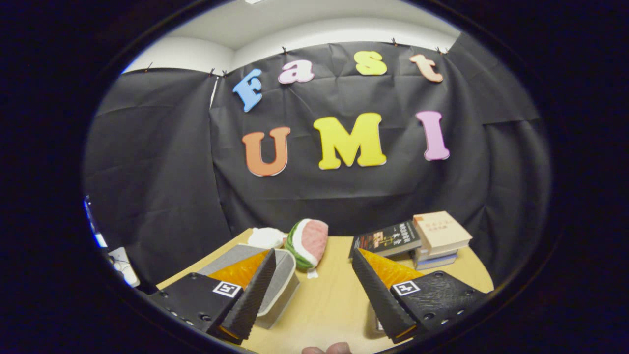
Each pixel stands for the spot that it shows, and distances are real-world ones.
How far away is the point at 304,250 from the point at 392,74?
1105mm

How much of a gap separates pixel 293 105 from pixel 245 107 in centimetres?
36.8

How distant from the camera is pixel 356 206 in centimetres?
81.6

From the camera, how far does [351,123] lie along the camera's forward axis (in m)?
0.76

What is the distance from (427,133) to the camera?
2.180ft

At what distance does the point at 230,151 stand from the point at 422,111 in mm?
1223

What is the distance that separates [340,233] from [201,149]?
1125 millimetres

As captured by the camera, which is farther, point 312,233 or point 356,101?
point 356,101

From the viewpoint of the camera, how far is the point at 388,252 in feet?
1.47

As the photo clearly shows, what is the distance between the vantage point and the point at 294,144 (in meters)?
0.86

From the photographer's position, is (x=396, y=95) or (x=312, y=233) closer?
(x=312, y=233)

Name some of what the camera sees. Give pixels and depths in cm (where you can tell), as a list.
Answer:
- tan book (440, 231): 41.3 cm
- table (329, 300)
- plush toy (309, 243): 52.4 cm
- dark book (388, 238): 52.0 cm

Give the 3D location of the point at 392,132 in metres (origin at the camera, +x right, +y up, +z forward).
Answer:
(0.377, 0.281, 0.719)

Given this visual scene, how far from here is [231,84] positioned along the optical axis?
90.4 cm

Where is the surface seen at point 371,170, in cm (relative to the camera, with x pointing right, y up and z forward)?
(26.6, 5.2, 77.9)

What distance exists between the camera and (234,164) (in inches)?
37.34

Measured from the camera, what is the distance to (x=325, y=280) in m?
0.44

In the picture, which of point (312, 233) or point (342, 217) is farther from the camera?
point (342, 217)
